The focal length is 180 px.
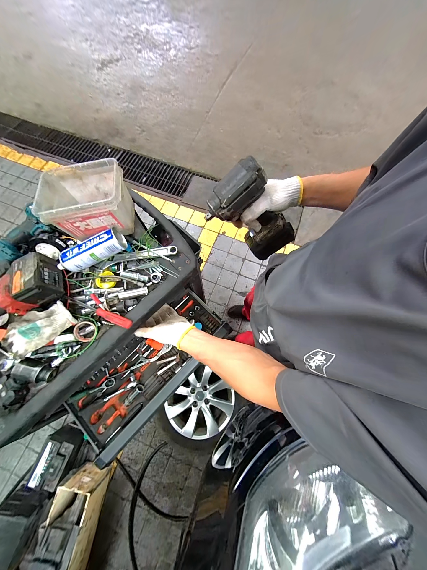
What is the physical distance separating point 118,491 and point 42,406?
4.214ft

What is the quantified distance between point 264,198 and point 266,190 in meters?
0.02

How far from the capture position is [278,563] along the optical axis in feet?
1.37

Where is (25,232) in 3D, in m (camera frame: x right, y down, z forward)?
(-0.547, -0.152, 0.524)

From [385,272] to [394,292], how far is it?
2.5cm

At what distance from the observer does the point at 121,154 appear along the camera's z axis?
6.677 ft

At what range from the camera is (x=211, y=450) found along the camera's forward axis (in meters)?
1.04

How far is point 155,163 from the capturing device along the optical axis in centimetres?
196.0

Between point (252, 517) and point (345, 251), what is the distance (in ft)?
2.25

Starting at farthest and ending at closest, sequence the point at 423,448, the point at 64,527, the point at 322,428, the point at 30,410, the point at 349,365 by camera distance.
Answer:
the point at 64,527, the point at 30,410, the point at 322,428, the point at 349,365, the point at 423,448

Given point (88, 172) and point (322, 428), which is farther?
point (88, 172)

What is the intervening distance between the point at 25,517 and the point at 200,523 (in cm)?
101.9

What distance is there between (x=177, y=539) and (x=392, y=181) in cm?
193.4

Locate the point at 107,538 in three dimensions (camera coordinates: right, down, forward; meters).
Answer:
(-0.652, 1.550, 1.100)

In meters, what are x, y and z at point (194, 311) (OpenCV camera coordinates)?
(-0.071, 0.099, 0.679)

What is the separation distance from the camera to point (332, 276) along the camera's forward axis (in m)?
0.26

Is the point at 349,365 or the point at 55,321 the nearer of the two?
the point at 349,365

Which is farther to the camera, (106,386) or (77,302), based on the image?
(106,386)

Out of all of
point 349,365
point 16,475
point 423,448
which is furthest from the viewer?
point 16,475

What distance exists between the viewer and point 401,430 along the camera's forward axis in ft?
0.50

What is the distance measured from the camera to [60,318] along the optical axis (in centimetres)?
46.6

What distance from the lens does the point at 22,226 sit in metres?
0.52

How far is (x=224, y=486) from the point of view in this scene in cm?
95.5
